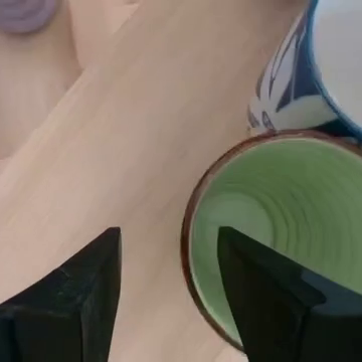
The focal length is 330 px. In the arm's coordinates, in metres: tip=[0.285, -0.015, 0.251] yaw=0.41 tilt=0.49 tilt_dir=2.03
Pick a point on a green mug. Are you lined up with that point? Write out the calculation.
Green mug: pixel (304, 226)
Spot straight below the gripper: (160, 231)
Offset right in the image ≈ 0.078 m
Offset up in the image ≈ 0.004 m
Image right, in the arm's axes = (cos(yaw), sin(yaw)) = (cos(0.41), sin(0.41)) = (0.917, 0.399)
Image up, in the arm's axes = (-sin(yaw), cos(yaw)) = (-0.399, 0.917)
Move = offset right · image right + offset up · image up = 0.078 · (0.917, 0.399) + 0.004 · (-0.399, 0.917) = (0.070, 0.035) m
New position = tip + move = (0.285, -0.015) + (0.070, 0.035) = (0.355, 0.020) m
Length of the move = √(0.070² + 0.035²) = 0.078 m
Lined up (within 0.02 m)? 0.078 ≥ 0.02, so no
